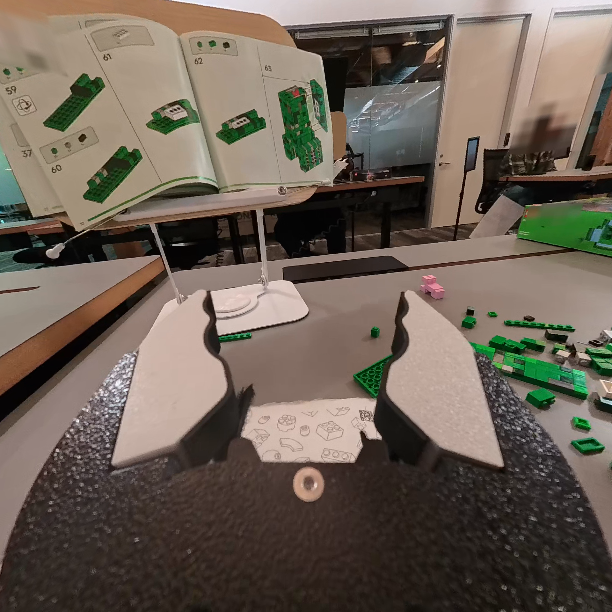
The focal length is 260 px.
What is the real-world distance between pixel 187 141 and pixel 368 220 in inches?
165.01

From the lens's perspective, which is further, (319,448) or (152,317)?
(152,317)

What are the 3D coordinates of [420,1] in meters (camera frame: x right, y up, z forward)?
(1.289, 3.436, 2.897)

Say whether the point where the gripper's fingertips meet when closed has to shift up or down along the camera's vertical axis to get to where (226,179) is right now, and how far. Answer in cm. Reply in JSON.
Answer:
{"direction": "up", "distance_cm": 15.1}

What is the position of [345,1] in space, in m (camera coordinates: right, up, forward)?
(0.434, 3.355, 2.828)

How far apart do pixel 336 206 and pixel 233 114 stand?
139.3 cm

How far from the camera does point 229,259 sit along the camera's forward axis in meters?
3.46

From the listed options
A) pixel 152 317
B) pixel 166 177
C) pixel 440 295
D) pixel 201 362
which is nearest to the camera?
pixel 201 362

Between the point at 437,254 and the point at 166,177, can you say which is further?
the point at 437,254

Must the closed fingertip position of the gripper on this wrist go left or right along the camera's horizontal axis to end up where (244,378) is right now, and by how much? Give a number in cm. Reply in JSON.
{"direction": "left", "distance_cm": 6.3}

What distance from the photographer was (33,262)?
2.13m

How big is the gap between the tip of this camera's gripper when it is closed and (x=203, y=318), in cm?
6.1

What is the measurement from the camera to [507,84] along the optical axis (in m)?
3.37

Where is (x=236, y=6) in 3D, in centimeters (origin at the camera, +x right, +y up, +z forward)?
(-74.2, 318.9, 273.5)

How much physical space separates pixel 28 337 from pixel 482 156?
4.95 meters

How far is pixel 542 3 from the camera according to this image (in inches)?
118.08

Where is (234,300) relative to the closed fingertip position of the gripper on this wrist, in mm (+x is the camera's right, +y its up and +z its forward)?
(-117, 0, 275)

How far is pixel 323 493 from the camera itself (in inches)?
1.93

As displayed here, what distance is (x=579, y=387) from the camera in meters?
0.21

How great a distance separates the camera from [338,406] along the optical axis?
8.56 inches

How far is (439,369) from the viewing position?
79 mm

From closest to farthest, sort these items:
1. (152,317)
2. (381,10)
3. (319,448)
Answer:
(319,448), (152,317), (381,10)

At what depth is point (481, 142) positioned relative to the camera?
3.65m

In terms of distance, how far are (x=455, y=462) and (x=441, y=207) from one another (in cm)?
469.5

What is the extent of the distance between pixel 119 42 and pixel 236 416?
1.275ft

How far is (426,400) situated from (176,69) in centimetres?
39.8

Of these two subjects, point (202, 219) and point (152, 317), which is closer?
point (152, 317)
